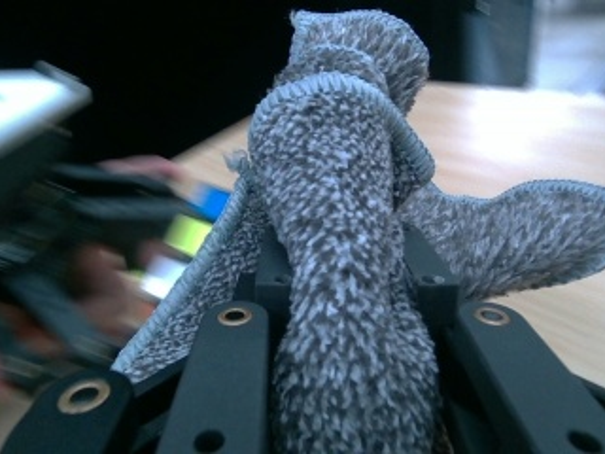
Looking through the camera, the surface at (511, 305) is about 0.25 m away.
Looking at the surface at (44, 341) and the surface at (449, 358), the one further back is the surface at (44, 341).
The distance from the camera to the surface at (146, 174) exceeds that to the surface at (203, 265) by 0.10 m.
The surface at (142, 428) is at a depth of 0.06 m.
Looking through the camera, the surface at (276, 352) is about 0.07 m away.
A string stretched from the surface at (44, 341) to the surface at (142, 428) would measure 0.12 m.
